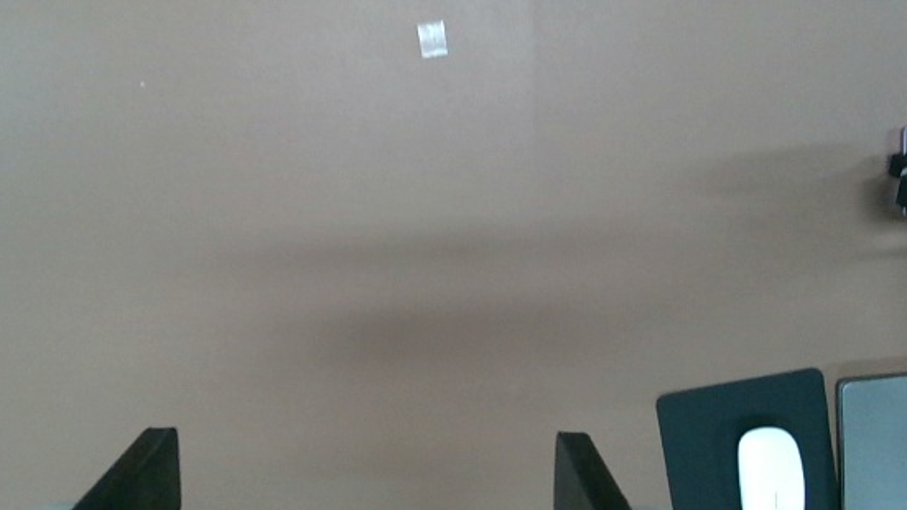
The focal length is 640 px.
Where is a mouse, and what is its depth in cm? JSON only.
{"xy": [771, 481], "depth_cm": 62.0}
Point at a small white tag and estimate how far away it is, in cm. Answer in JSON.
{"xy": [432, 40], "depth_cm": 58.5}
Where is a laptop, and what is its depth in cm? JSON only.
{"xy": [883, 459], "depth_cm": 61.9}
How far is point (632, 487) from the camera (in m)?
0.65
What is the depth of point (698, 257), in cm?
60.4
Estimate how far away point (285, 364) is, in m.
0.65
